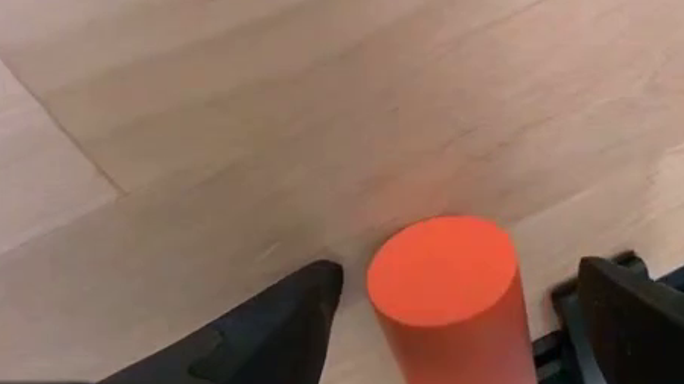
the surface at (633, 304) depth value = 3.0 inches
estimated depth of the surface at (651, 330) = 2.8 inches
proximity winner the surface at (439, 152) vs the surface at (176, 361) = the surface at (176, 361)
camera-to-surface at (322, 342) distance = 3.9 inches
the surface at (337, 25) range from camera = 3.4 inches
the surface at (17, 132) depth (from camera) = 3.6 inches
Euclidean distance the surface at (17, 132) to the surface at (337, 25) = 2.3 inches
